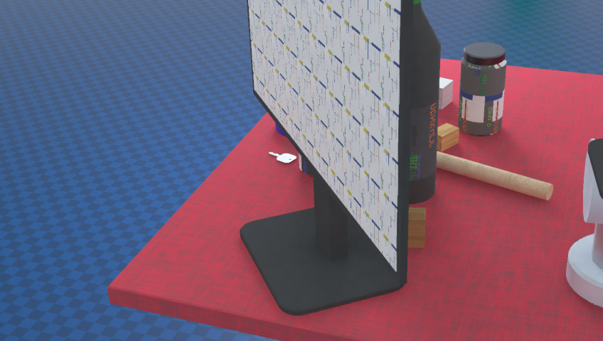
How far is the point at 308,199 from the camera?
136.1 cm

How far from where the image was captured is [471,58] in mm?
1458

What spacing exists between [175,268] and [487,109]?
1.928 ft

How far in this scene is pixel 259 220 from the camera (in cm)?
129.8

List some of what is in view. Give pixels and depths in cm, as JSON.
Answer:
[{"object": "monitor", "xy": [346, 142], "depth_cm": 101.6}, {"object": "jar", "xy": [482, 89], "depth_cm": 146.9}]

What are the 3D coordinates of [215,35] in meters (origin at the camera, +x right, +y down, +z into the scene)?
(-0.347, -0.544, 3.668)

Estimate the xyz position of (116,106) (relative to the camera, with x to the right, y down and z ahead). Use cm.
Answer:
(-62.9, -21.9, 311.4)

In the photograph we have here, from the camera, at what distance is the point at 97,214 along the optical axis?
250.2cm

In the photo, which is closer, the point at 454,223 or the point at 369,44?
the point at 369,44

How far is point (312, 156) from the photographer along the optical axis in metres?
1.151

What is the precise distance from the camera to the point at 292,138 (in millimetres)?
1220

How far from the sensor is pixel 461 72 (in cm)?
148.7

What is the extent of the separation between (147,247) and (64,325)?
0.919 meters

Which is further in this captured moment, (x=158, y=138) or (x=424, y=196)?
(x=158, y=138)

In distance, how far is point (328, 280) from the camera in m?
1.167

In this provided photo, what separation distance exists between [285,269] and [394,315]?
161mm

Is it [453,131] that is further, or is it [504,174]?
[453,131]
